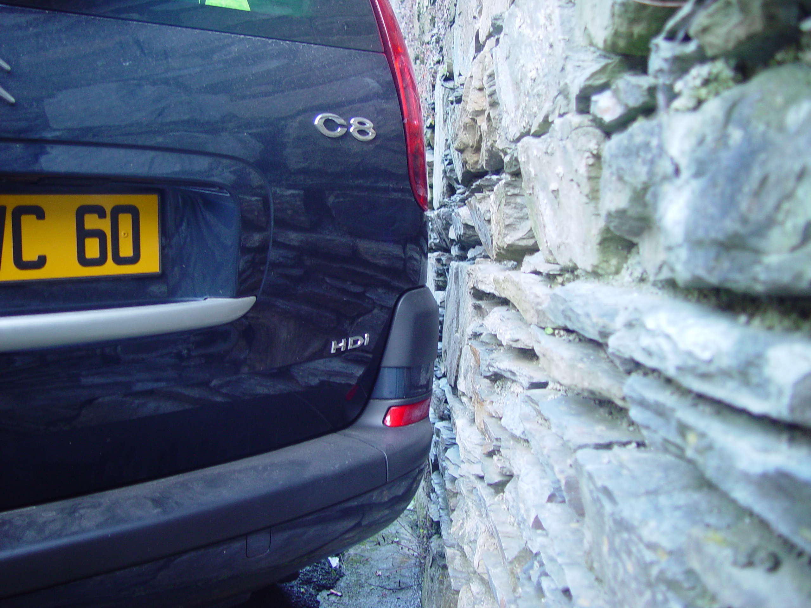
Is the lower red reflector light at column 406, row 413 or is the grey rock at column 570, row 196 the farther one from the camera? the lower red reflector light
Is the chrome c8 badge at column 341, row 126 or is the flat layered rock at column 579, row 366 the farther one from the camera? the chrome c8 badge
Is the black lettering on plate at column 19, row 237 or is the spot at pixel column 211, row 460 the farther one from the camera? the spot at pixel column 211, row 460
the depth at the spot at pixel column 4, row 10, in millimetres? 889 millimetres
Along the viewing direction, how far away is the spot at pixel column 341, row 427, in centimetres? 117.1 centimetres
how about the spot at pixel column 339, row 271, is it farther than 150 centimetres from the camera no
